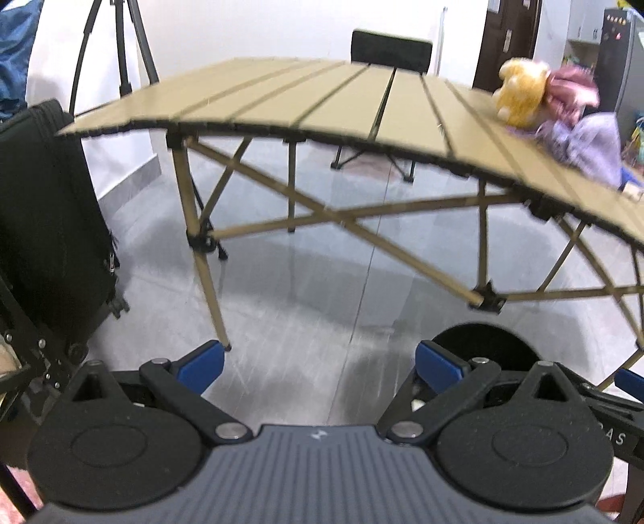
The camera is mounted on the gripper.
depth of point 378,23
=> About 1293 millimetres.
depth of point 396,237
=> About 926 millimetres.
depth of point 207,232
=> About 400 millimetres.
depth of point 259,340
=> About 647 millimetres.
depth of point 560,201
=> About 174 millimetres.
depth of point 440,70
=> About 1400 millimetres.
